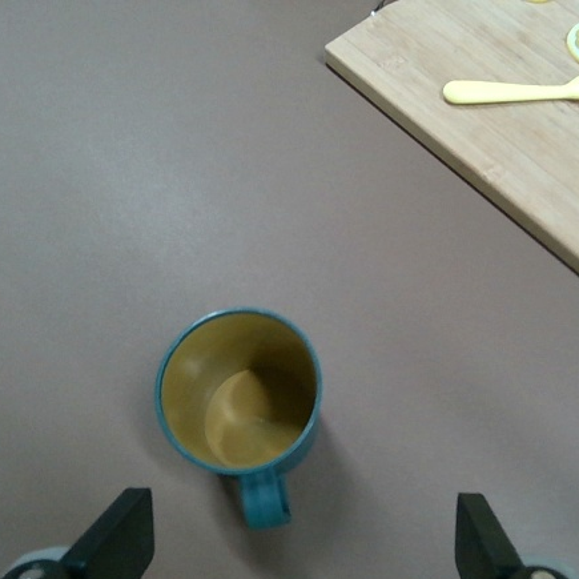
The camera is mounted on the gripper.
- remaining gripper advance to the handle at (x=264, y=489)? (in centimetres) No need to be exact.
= 8
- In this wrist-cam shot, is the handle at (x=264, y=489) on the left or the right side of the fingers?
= left
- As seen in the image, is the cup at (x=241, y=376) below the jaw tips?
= no
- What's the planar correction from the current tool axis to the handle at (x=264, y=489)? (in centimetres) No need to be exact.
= 2 left, 2 down
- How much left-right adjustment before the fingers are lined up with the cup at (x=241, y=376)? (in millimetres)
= 55 left
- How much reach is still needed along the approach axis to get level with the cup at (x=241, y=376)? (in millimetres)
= 186
